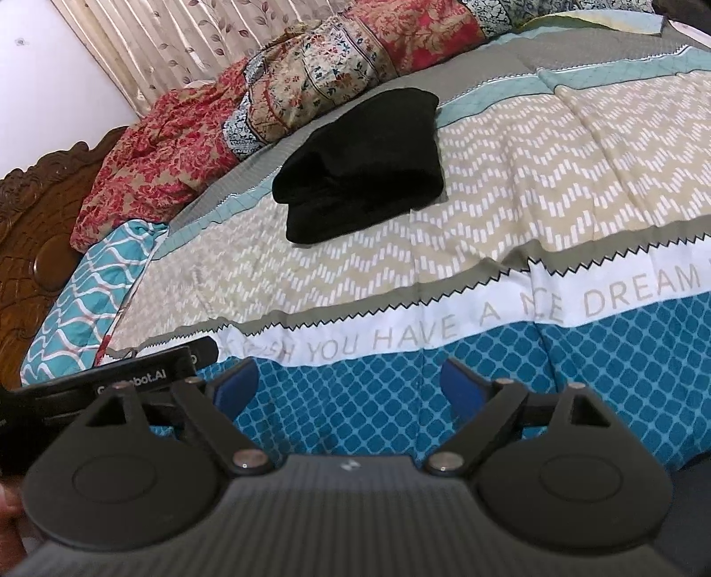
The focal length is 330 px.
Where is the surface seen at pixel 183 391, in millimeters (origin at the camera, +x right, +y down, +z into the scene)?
(-46, 29, 80)

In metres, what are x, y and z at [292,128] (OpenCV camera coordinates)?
(-0.129, -0.354, 0.675)

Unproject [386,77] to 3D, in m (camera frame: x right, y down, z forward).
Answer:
(0.077, -0.442, 0.599)

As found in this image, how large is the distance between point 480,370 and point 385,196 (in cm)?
20.0

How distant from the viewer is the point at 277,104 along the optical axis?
2.109ft

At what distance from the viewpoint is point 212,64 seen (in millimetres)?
1092

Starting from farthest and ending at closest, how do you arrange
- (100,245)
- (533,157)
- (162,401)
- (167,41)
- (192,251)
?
1. (167,41)
2. (100,245)
3. (192,251)
4. (533,157)
5. (162,401)

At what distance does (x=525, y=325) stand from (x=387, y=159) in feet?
0.654

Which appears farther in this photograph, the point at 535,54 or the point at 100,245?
the point at 100,245

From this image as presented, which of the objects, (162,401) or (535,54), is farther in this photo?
(535,54)

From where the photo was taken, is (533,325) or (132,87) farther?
(132,87)

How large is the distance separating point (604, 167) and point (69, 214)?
1.343m

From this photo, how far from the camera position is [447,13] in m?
0.488

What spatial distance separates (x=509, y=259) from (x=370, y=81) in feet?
1.894

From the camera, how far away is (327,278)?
32.4cm

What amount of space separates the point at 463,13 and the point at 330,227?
56.8 centimetres

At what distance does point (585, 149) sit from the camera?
230mm

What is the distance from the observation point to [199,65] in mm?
1088

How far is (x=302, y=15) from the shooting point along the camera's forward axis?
0.944 m

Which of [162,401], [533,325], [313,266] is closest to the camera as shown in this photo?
[162,401]

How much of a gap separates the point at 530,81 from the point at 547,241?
0.316 meters

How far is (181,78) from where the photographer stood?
1.122 metres

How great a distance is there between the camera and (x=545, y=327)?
169 millimetres
